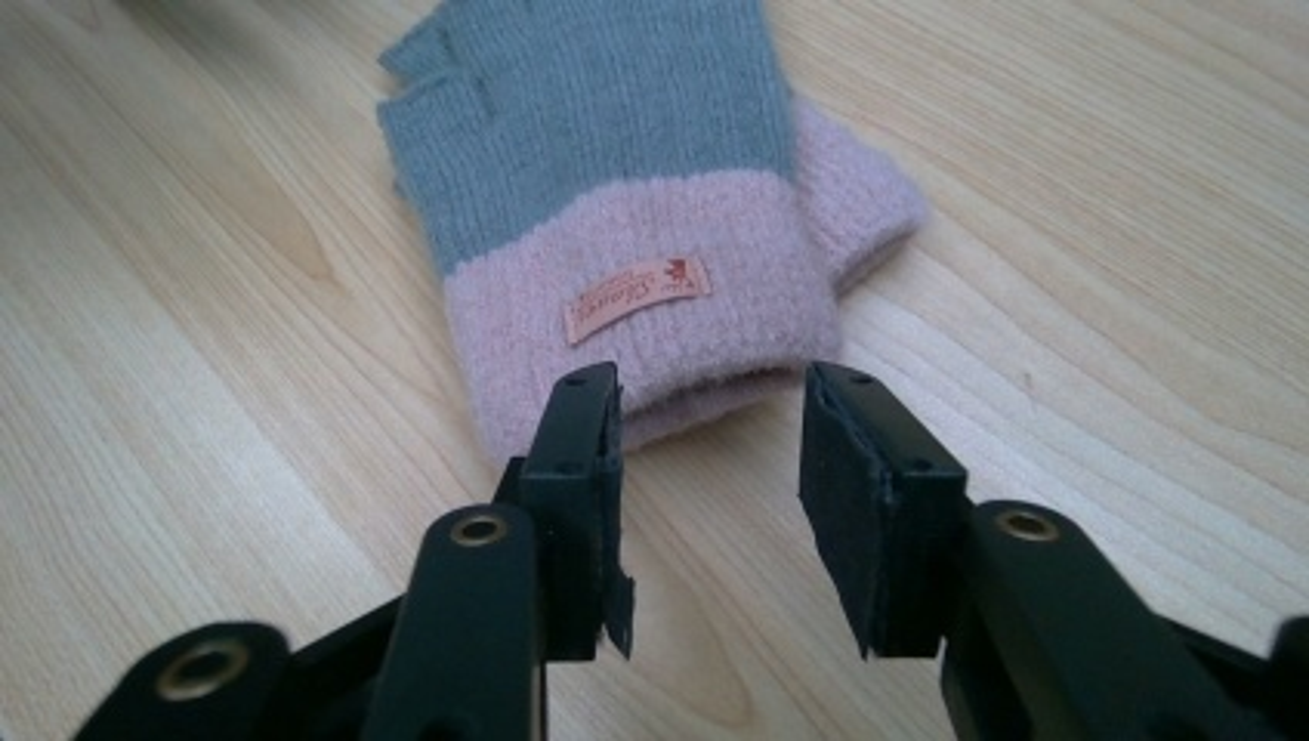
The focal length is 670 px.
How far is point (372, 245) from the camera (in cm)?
19.0
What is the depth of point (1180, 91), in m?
0.189
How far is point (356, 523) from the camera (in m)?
0.161
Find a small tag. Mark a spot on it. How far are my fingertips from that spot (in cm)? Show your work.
Where the fingertips would meet: at (706, 409), depth ≈ 11.2 cm
Small tag: at (656, 282), depth ≈ 14.1 cm
Ahead = object depth − fingertip depth = 14.1 − 11.2 = 2.9 cm
Right of the fingertips ≈ -0.8 cm
Down from the fingertips ≈ -2.5 cm
Distance = √(ahead² + right² + down²) = √(2.9² + (-0.8)² + (-2.5)²) = 3.9 cm
